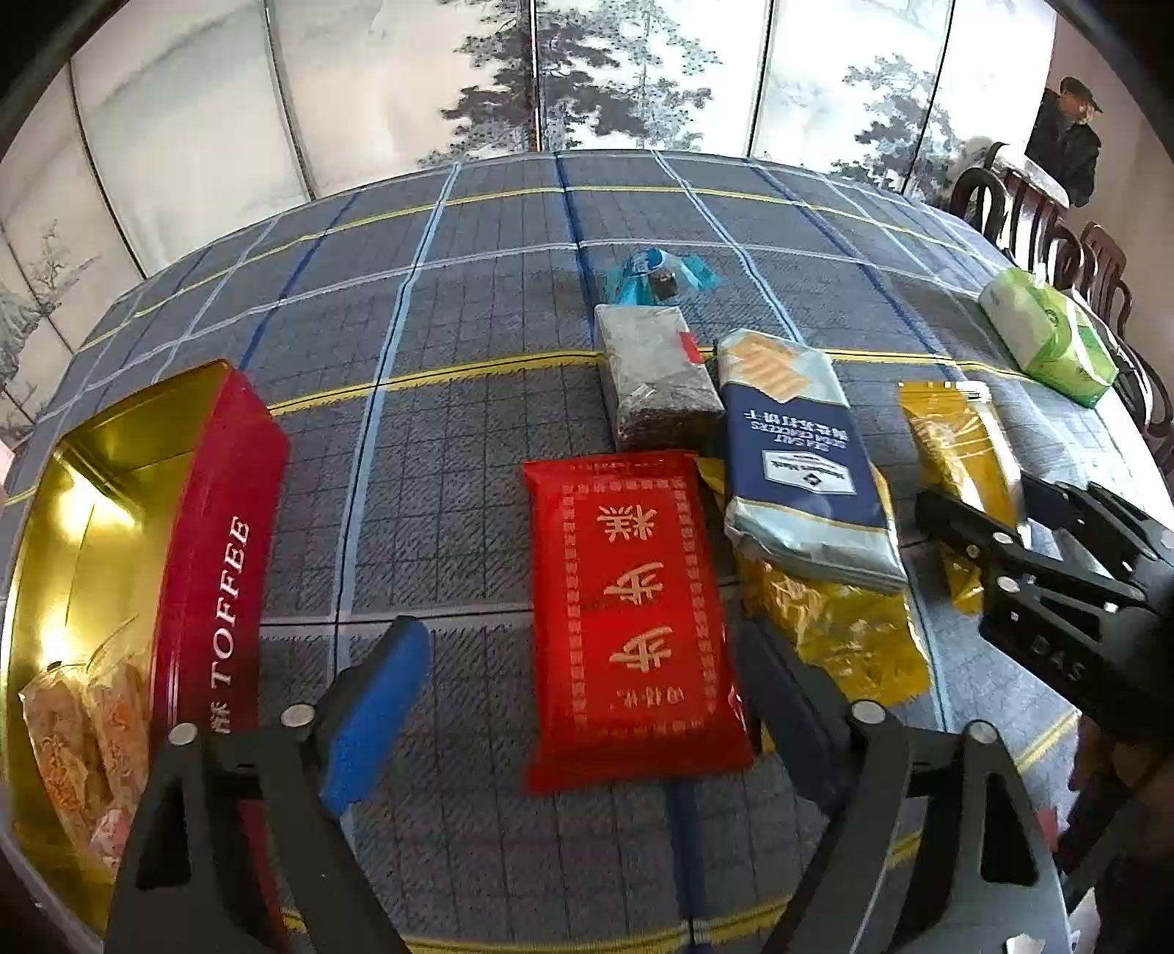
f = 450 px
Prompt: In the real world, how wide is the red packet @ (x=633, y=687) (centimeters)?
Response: approximately 5.3 centimeters

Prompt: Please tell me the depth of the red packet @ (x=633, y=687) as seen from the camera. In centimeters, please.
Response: approximately 11.2 centimeters

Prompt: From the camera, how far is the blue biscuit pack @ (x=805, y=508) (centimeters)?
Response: approximately 11.4 centimeters

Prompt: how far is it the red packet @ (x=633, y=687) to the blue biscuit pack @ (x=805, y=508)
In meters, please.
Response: approximately 0.067 meters

